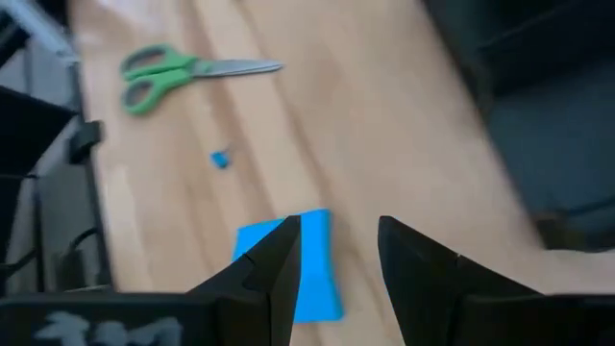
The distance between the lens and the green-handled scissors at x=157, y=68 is 309 mm.
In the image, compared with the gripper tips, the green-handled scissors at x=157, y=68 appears higher.
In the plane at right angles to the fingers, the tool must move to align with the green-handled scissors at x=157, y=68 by 163 mm to the left and 47 mm up.
